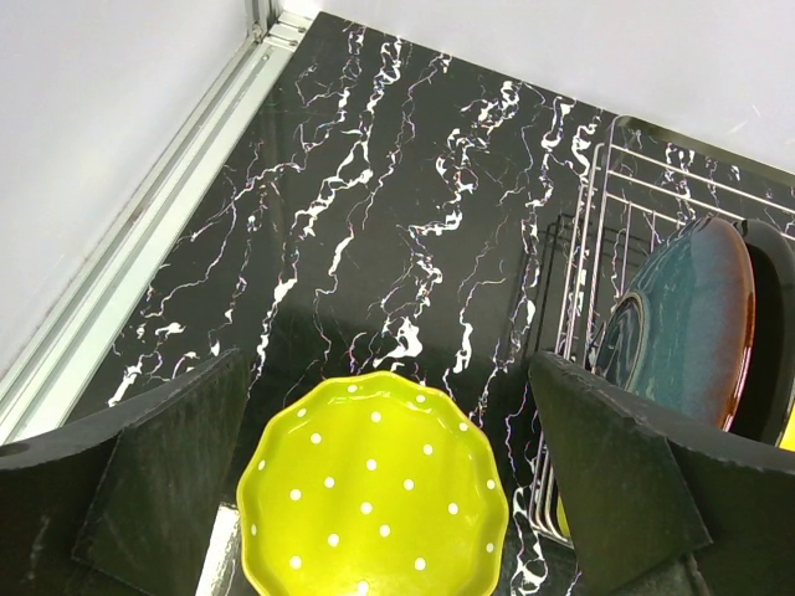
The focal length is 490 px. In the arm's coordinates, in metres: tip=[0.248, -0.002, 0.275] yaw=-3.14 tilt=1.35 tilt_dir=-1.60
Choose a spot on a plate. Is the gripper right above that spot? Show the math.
Plate: at (370, 503)
Spot straight below the gripper: (343, 474)
Offset right in the image ≈ 0.022 m
Offset up in the image ≈ -0.019 m
Image right, in the arm's axes = (cos(yaw), sin(yaw)) = (cos(-3.14), sin(-3.14)) = (-1.000, -0.002)
Image up, in the arm's axes = (-sin(yaw), cos(yaw)) = (0.002, -1.000)
Move = offset right × image right + offset up × image up = 0.022 × (-1.000, -0.002) + (-0.019) × (0.002, -1.000) = (-0.022, 0.019) m
Goal = tip + move = (0.248, -0.002) + (-0.022, 0.019) = (0.226, 0.017) m
Length of the move = √((-0.022)² + 0.019²) = 0.029 m
Lined up (within 0.02 m)? 0.029 ≥ 0.02, so no
